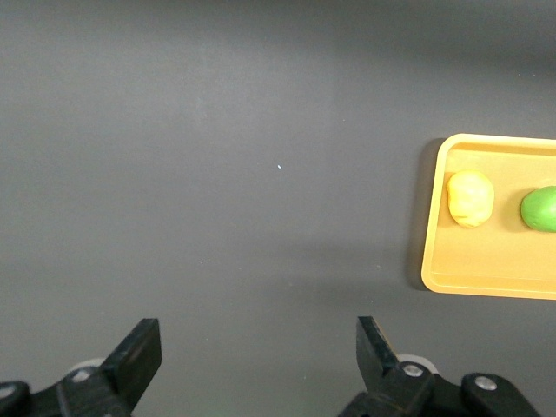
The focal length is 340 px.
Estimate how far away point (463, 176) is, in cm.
53.5
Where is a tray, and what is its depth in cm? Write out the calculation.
Position in the image: (452, 278)
Edge pixels: (480, 295), (489, 135)
Size in pixels = sqrt((489 - 480)**2 + (295 - 135)**2) = 160 px
Physical size ~ 26.5 cm
Depth = focal length * physical size / size in pixels = 340 * 26.5 / 160 = 56.3 cm
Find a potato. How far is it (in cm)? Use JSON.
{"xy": [470, 198], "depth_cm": 52.8}
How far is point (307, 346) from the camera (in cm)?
61.6
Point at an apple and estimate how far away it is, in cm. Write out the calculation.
Position in the image: (540, 209)
Edge pixels: (538, 188), (538, 230)
Size in pixels = 230 - 188 = 42 px
Physical size ~ 6.8 cm
Depth = focal length * physical size / size in pixels = 340 * 6.8 / 42 = 55.0 cm
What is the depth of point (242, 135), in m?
0.555
